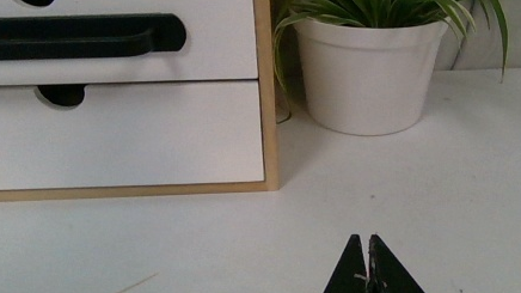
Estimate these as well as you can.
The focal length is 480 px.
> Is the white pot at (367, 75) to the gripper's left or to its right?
right
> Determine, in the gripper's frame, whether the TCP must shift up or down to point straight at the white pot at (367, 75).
down
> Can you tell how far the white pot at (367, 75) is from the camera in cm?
48.2 centimetres
